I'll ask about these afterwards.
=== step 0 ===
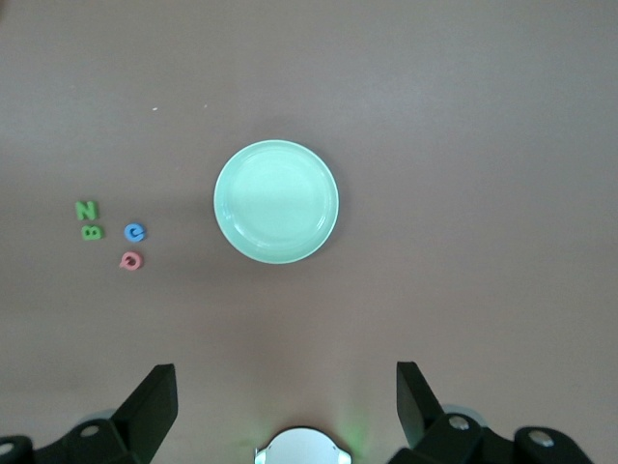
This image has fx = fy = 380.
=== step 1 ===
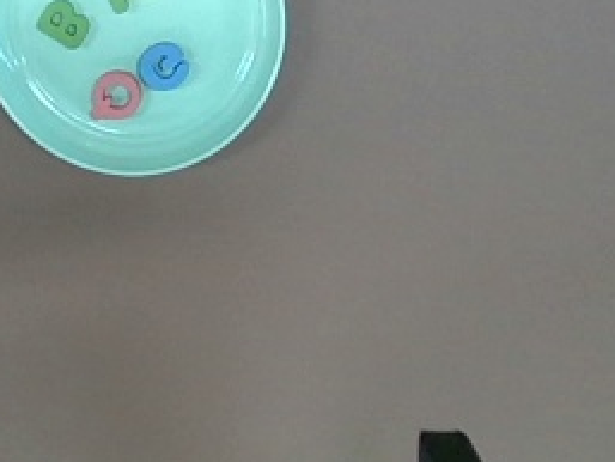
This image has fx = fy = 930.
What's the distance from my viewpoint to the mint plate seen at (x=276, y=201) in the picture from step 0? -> 613 millimetres.
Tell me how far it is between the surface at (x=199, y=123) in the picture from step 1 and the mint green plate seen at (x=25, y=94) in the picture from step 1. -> 117 millimetres.
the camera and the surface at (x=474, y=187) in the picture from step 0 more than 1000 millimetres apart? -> No.
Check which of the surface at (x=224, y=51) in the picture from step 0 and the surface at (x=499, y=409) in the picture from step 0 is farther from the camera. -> The surface at (x=499, y=409) in the picture from step 0.
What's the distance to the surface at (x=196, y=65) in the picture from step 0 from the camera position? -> 572 millimetres.
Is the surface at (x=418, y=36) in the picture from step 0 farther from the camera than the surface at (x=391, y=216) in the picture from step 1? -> No.
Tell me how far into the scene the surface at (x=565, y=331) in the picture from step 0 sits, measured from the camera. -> 655 millimetres.
